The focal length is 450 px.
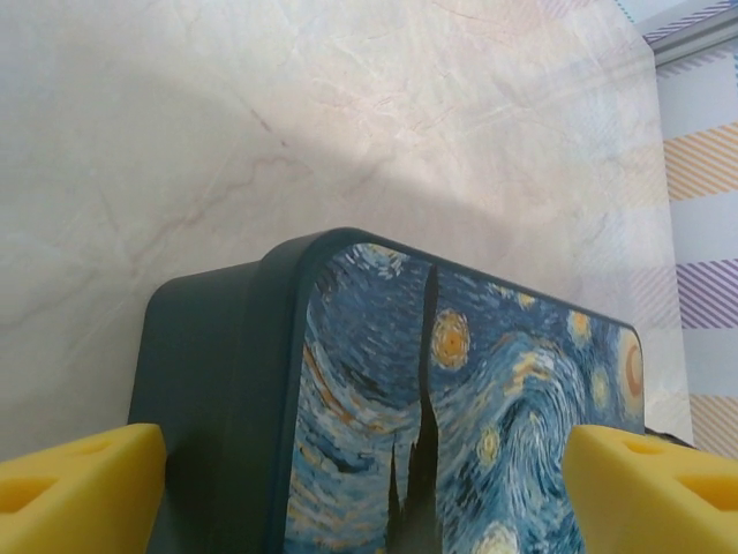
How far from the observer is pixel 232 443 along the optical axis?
0.08m

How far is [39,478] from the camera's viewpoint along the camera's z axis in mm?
69

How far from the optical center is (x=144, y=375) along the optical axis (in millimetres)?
116

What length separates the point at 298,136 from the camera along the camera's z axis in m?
0.17

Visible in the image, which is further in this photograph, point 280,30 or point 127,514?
point 280,30

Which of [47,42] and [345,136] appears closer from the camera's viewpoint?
[47,42]

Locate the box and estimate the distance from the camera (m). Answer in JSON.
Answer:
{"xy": [381, 381], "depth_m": 0.087}

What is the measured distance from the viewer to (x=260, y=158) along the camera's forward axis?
0.509ft

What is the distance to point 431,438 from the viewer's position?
9.4cm

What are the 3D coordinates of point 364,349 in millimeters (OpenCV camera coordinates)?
(0, 13, 85)

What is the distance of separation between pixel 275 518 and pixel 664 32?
0.75 metres

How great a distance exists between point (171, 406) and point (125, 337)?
0.104ft

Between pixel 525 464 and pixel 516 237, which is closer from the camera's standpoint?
pixel 525 464

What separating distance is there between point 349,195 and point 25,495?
140mm

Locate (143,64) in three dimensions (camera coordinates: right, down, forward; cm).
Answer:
(-6.4, -6.2, 13.0)

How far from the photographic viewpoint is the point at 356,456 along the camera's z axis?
0.08 m

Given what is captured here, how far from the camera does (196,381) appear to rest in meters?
0.10

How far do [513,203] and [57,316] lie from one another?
0.803ft
